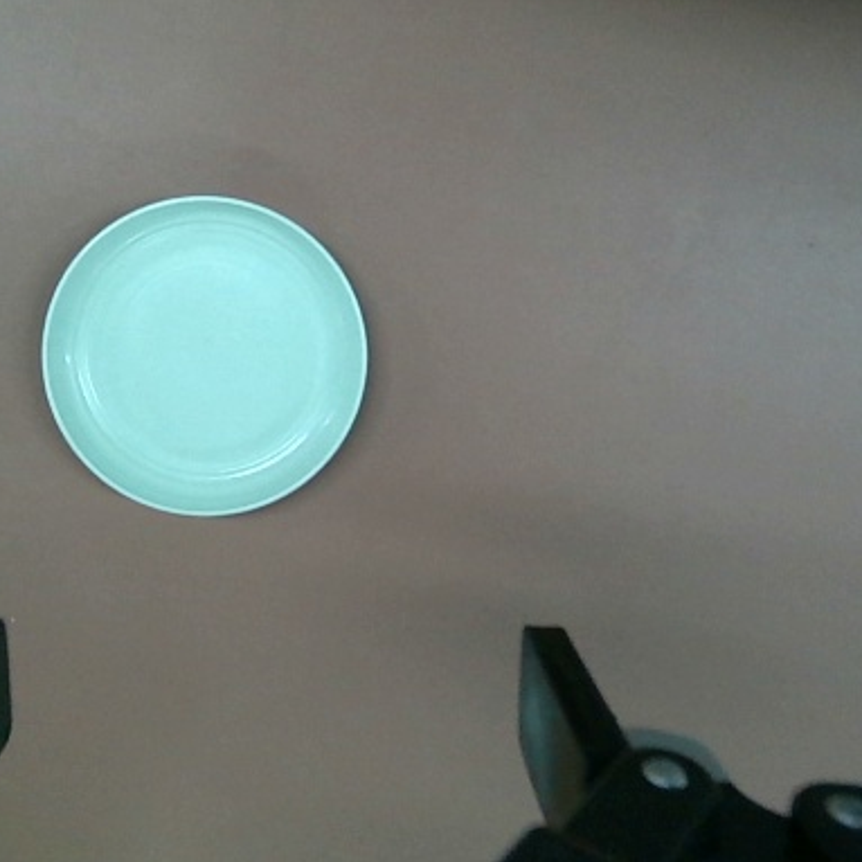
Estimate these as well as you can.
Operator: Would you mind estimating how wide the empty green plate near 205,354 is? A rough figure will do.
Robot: Around 20 cm
